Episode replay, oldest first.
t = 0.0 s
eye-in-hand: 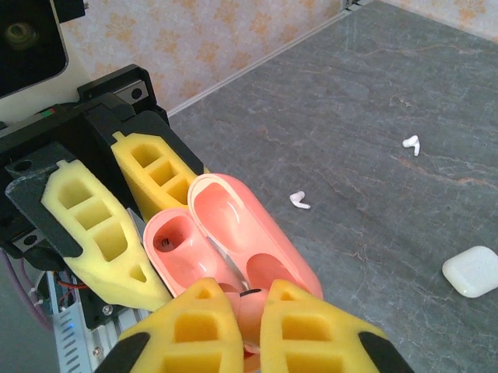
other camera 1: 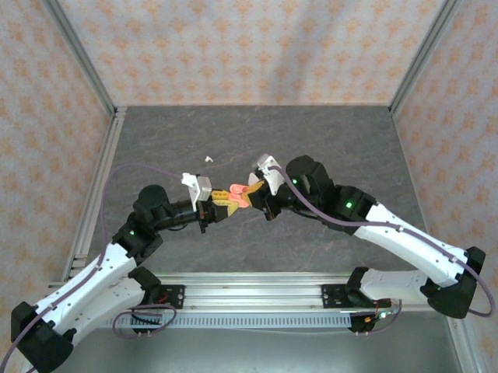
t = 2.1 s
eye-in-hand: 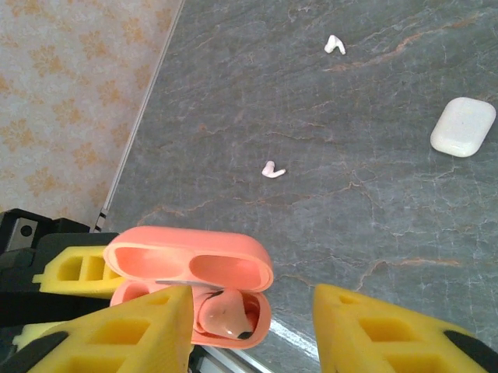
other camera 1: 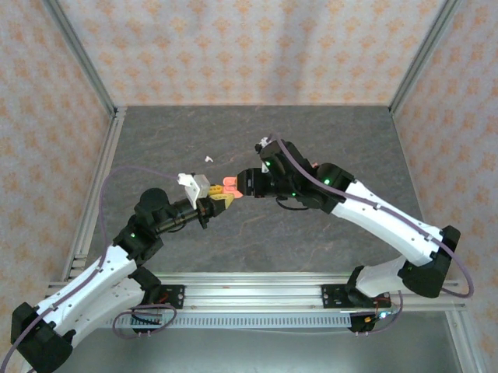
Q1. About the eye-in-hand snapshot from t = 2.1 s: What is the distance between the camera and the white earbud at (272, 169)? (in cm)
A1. about 42.2cm

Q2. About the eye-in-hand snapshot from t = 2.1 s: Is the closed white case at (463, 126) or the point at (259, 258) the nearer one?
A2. the point at (259, 258)

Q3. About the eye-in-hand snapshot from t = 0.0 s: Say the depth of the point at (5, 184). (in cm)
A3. about 12.0cm

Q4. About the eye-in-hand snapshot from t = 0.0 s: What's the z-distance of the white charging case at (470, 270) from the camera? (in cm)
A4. about 32.9cm

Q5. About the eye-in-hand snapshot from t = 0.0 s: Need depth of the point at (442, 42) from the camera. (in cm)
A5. about 57.5cm

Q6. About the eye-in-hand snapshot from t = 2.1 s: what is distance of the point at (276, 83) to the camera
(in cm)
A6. about 45.8cm

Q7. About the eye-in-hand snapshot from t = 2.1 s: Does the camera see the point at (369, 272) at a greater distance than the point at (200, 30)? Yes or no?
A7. no

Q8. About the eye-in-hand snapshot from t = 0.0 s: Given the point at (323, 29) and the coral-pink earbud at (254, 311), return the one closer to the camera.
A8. the coral-pink earbud at (254, 311)

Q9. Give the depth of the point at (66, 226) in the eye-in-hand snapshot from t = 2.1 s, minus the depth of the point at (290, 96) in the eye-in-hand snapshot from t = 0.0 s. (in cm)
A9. -41.1cm

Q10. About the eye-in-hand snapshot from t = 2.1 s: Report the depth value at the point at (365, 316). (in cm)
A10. about 7.0cm

